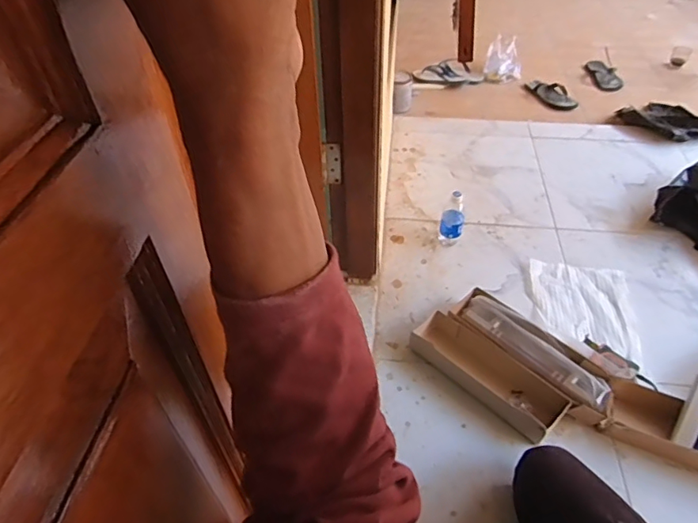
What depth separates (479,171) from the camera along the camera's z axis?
5.253 ft

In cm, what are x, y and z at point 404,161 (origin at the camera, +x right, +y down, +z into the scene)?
(18.9, -34.0, 166.1)

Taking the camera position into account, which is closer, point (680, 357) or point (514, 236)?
point (680, 357)

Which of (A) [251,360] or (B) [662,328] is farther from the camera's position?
(B) [662,328]

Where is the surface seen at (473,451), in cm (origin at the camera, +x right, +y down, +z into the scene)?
(25.1, 38.2, 97.8)

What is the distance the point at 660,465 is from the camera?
95.4 centimetres

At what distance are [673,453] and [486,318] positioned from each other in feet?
1.445

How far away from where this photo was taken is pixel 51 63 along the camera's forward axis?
6.90 inches

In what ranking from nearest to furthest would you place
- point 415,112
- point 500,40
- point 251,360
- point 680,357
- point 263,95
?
point 263,95
point 251,360
point 680,357
point 415,112
point 500,40

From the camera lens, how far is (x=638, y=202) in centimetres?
146.8

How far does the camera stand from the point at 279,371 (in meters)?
0.223

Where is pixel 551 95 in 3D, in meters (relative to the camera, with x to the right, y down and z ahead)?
(0.824, -0.677, 2.008)

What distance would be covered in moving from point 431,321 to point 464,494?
1.193 ft

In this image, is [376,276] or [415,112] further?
[415,112]

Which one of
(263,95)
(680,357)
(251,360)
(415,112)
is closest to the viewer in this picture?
(263,95)

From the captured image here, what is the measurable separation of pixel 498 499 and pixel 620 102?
1787 millimetres

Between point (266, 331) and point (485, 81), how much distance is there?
7.011ft

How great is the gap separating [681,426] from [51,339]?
3.761 feet

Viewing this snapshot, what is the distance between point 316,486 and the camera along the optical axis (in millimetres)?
250

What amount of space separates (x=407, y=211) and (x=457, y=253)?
0.704 ft

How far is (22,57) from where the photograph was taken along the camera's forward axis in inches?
6.61

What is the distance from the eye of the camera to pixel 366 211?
3.576ft

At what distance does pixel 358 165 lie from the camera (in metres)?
1.008
